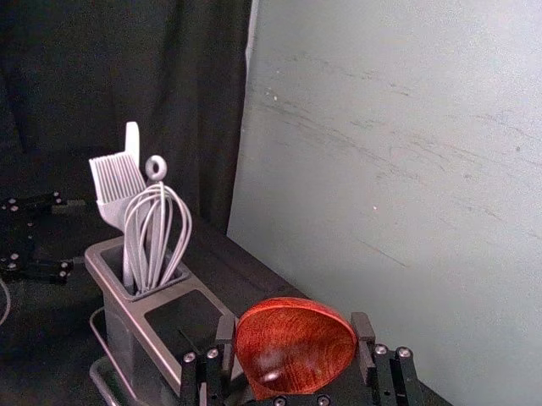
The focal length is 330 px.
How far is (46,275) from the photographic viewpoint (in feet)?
1.062

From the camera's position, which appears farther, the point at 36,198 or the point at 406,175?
the point at 406,175

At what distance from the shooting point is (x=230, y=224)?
105.1cm

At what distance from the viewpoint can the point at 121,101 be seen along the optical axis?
0.762 m

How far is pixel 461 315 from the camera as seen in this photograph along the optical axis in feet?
2.156

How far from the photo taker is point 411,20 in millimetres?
571

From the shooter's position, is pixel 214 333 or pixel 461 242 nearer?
pixel 214 333

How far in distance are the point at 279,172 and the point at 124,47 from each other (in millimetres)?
447

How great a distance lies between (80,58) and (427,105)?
682mm

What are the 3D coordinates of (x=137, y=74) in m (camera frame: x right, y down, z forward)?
(-0.298, -0.290, 0.744)

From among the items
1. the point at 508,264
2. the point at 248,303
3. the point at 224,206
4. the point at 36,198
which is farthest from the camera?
the point at 224,206

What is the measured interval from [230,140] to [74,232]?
0.457 metres

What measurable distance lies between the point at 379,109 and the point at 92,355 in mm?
611

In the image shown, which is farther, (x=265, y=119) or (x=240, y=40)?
(x=265, y=119)

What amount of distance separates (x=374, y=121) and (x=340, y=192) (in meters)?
0.177

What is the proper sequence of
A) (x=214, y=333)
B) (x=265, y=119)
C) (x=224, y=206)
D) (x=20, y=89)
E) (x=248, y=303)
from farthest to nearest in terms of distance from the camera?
(x=224, y=206) → (x=265, y=119) → (x=20, y=89) → (x=248, y=303) → (x=214, y=333)

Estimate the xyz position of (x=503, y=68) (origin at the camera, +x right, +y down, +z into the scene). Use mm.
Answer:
(358, -209, 508)

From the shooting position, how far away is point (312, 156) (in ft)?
2.572

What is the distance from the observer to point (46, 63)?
0.644m

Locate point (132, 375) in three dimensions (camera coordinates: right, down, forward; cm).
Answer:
(-11.8, 14.7, 28.4)

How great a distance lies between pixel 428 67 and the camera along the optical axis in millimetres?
575

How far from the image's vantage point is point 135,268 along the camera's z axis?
25.2cm

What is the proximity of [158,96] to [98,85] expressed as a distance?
0.426 feet
